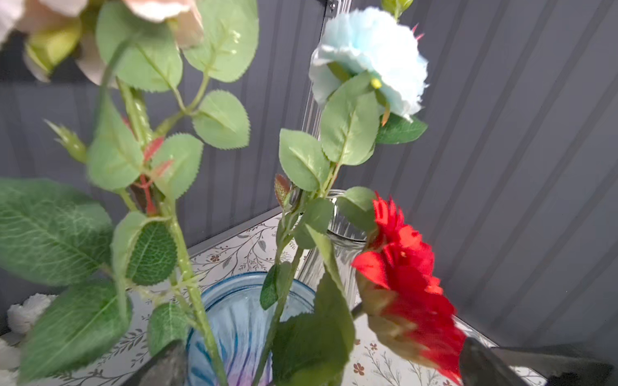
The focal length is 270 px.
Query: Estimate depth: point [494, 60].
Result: 42.0 centimetres
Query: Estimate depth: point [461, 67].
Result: 45.1 centimetres
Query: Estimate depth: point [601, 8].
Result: 33.8 centimetres
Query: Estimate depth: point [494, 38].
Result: 41.4 centimetres
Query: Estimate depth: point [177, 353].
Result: 9.0 centimetres
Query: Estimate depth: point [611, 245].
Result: 38.5 centimetres
